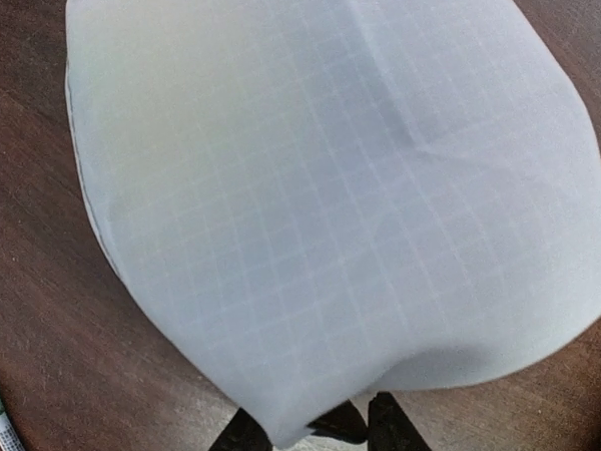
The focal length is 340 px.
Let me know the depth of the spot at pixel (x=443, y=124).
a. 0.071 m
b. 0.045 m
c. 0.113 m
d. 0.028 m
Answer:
c. 0.113 m
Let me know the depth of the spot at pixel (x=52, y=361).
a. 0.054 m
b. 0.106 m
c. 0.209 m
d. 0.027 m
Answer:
b. 0.106 m
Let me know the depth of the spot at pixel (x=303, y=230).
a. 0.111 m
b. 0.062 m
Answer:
a. 0.111 m
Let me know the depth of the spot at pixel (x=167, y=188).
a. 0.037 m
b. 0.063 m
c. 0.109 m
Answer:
c. 0.109 m
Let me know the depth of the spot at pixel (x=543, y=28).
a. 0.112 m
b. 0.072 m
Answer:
a. 0.112 m
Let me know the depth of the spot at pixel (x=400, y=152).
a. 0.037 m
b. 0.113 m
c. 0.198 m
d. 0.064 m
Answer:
b. 0.113 m
